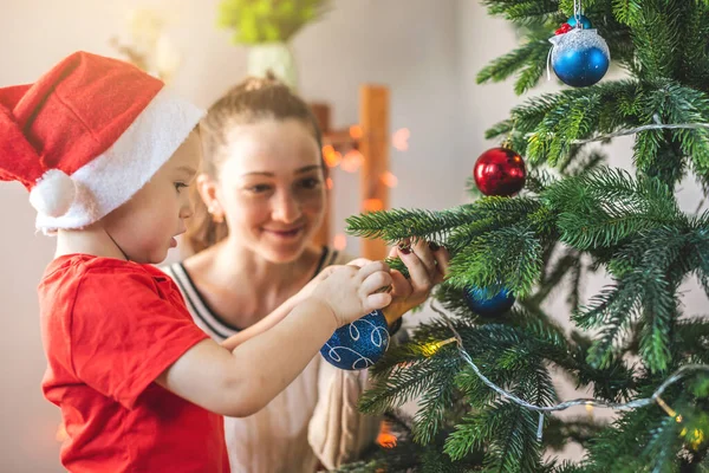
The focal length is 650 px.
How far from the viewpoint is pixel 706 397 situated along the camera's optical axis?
555 millimetres

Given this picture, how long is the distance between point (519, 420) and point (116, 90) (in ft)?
1.76

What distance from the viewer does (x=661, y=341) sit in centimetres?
49

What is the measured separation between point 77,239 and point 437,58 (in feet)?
6.79

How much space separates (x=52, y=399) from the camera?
2.33ft

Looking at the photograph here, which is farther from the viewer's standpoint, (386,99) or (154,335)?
(386,99)

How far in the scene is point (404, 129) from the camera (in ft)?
8.36

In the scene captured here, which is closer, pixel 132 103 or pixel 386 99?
pixel 132 103

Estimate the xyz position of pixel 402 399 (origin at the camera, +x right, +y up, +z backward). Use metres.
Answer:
(0.05, -0.18, -0.72)

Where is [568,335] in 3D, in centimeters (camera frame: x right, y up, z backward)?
(34, -16, -105)

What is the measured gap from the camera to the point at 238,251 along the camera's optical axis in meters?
1.30

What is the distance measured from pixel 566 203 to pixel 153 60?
170 centimetres

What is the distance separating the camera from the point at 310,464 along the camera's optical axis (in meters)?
1.20

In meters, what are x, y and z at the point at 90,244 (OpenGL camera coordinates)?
(-0.29, -0.01, -0.71)

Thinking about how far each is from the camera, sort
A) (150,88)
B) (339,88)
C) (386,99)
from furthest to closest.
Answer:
(339,88) → (386,99) → (150,88)

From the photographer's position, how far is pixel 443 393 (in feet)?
2.21

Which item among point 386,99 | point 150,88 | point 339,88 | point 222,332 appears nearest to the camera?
point 150,88

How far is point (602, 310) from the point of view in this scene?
533mm

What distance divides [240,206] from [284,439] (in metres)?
0.43

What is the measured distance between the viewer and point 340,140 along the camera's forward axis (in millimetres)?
2105

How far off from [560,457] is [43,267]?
150cm

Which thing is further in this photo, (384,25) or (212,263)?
(384,25)

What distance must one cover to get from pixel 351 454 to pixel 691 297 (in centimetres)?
68
